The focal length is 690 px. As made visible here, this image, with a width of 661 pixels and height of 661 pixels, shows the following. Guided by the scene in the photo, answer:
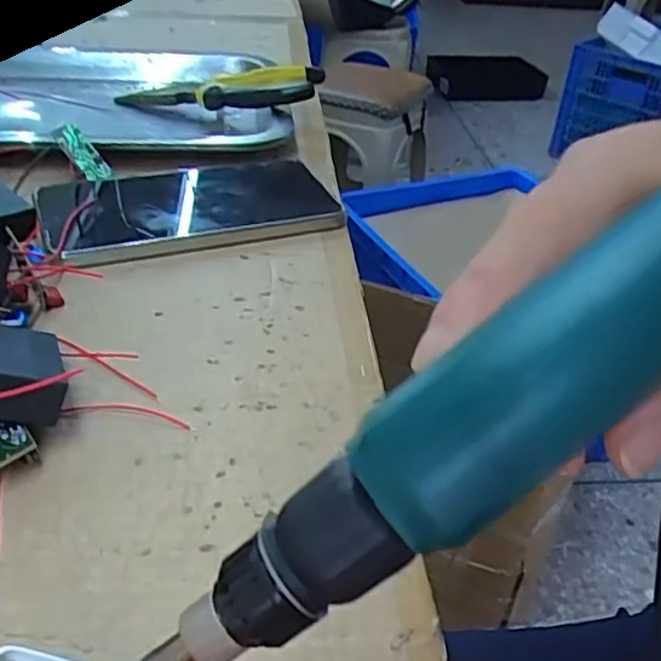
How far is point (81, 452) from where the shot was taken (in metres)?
0.25

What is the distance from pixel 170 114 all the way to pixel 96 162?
0.14 metres

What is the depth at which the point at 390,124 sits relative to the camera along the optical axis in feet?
5.29

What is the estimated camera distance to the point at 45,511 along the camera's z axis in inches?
8.95

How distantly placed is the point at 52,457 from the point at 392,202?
50.72 inches

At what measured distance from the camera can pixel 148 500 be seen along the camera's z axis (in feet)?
0.77

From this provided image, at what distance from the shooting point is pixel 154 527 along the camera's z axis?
227 mm

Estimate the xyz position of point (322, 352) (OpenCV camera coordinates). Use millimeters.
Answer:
(-3, 10, 304)

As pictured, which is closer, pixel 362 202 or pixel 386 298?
pixel 386 298

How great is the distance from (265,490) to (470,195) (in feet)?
4.69

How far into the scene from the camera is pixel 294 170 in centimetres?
43.8

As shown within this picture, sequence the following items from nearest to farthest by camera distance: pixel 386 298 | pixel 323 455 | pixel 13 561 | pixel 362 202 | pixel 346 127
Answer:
pixel 13 561 < pixel 323 455 < pixel 386 298 < pixel 362 202 < pixel 346 127

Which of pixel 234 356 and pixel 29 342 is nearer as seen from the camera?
pixel 29 342

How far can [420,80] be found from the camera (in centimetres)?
192.0

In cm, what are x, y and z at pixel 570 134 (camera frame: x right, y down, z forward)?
(93.3, -75.9, 267.6)

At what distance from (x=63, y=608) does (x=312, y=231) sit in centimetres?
24.6

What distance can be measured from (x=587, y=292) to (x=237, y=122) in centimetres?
44.6

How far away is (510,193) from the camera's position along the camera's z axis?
67.37 inches

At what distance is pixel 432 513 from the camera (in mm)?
108

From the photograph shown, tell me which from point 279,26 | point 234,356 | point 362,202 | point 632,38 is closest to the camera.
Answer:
point 234,356

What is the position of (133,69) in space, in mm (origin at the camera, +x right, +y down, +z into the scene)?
(-171, -227, 599)

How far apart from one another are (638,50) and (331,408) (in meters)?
2.48
